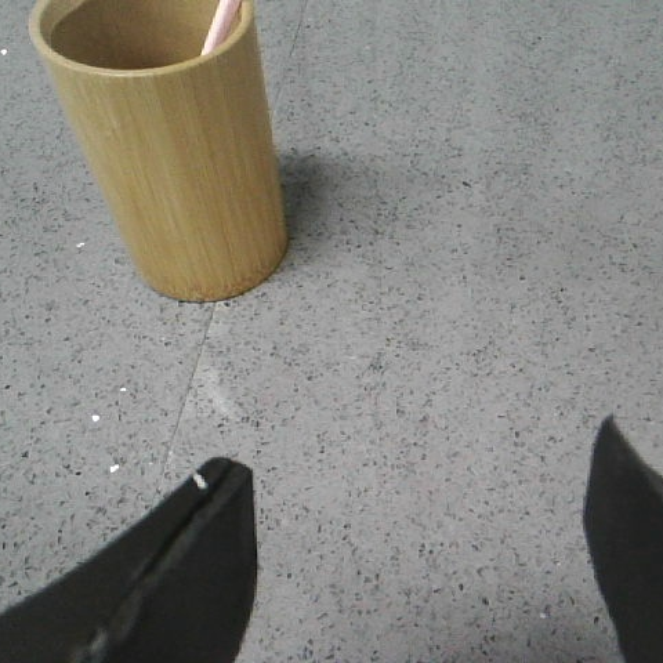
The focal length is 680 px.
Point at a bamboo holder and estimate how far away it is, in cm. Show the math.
Location: (173, 166)
Edges: (86, 157), (269, 128)
Span in the image = √((269 − 86)² + (157 − 128)²) = 185 px
Actual span ≈ 7.4 cm
Depth = focal length × actual span / span in the image = 680 × 7.4 / 185 = 27.2 cm
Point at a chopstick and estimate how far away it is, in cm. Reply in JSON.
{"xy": [221, 24], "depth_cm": 27.4}
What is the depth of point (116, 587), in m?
0.076
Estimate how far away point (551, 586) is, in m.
0.264
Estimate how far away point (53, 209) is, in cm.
37.7
